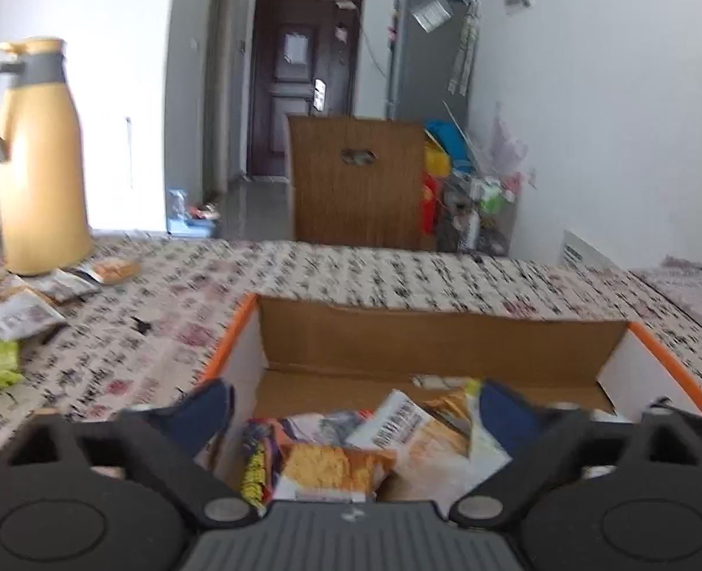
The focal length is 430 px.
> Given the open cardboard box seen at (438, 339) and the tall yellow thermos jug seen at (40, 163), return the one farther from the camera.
the tall yellow thermos jug
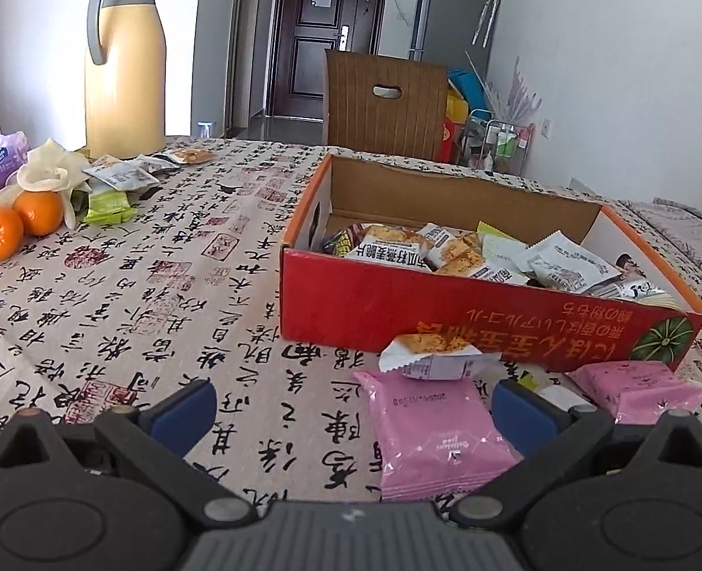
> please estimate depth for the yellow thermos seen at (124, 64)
20.1 inches
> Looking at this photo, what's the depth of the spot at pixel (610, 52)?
48.5 inches
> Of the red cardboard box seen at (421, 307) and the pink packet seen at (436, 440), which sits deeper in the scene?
the red cardboard box
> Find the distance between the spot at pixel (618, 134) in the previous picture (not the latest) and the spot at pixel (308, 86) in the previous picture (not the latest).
148.4 inches
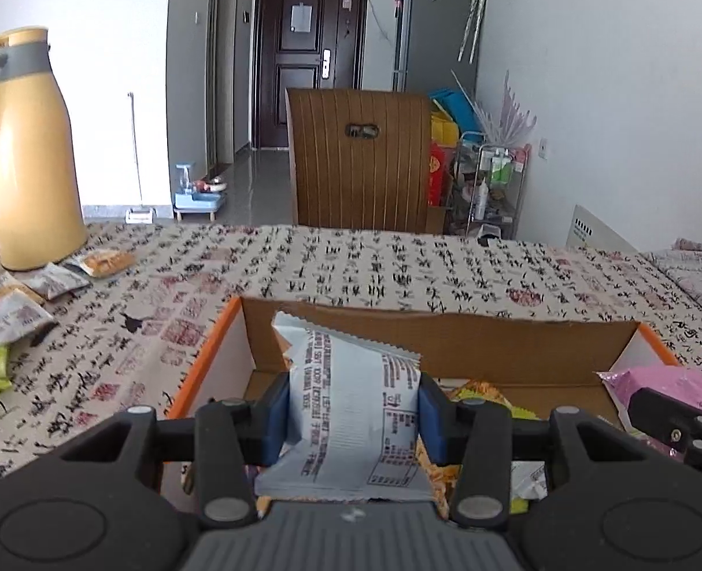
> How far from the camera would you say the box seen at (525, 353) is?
12.3 inches
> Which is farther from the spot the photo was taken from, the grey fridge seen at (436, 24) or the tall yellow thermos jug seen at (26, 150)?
the grey fridge
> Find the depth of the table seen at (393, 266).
20.3 inches
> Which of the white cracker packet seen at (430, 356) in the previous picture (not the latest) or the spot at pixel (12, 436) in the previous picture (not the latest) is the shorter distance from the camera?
the spot at pixel (12, 436) in the previous picture (not the latest)
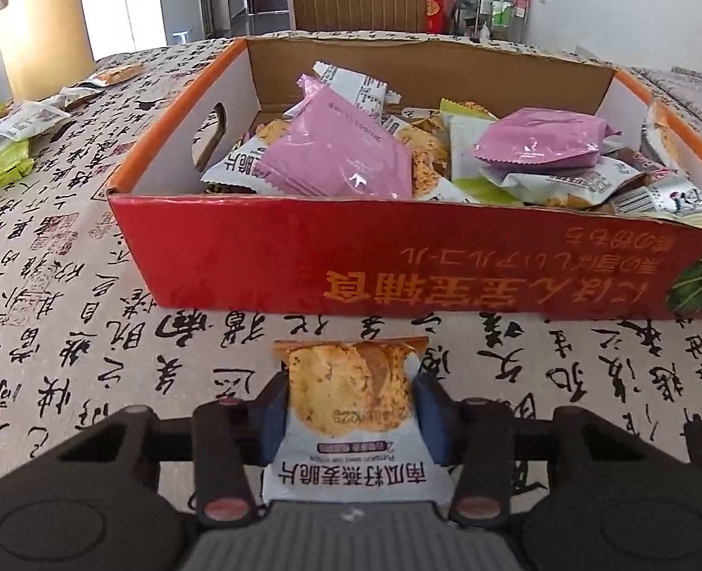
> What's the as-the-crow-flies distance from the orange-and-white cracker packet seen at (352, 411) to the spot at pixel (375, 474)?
0.9 inches
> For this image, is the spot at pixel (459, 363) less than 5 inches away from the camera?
no
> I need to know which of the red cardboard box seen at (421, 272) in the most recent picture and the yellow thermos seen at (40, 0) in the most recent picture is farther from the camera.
the yellow thermos
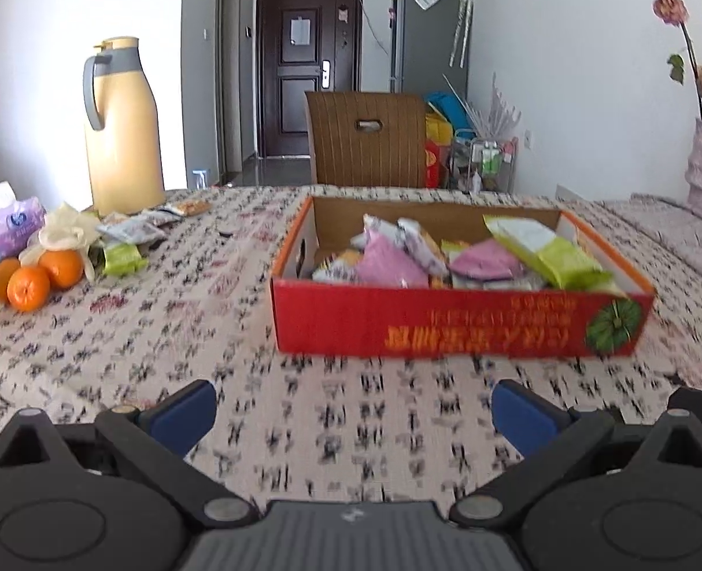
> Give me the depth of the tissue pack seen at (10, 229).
16.3 inches
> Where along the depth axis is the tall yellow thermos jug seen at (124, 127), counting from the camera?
23.8 inches
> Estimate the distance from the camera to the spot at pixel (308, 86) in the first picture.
167.8 inches
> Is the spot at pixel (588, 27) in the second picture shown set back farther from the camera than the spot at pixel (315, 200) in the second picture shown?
yes
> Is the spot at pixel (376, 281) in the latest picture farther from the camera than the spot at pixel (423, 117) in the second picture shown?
no
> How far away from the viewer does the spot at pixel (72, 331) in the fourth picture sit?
7.4 inches
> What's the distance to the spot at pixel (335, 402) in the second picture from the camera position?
9.7 inches
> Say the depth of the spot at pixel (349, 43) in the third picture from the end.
158.3 inches
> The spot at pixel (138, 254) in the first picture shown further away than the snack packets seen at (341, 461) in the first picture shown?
yes
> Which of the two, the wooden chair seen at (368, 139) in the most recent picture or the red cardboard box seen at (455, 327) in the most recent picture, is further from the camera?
the wooden chair
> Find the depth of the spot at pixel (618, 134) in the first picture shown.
44.7 inches
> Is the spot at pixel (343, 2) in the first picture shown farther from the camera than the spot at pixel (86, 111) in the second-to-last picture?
yes
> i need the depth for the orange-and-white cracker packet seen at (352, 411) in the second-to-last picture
5.3 inches
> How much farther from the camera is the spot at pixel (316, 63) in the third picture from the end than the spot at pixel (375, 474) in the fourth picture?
157.5 inches
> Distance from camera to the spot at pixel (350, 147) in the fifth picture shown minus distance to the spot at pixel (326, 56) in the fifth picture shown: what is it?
-118.9 inches
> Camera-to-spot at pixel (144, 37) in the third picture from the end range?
81.0 inches
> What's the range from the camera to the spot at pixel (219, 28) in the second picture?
104.6 inches
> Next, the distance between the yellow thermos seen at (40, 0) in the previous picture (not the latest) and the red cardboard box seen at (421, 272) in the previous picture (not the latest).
23.2 inches
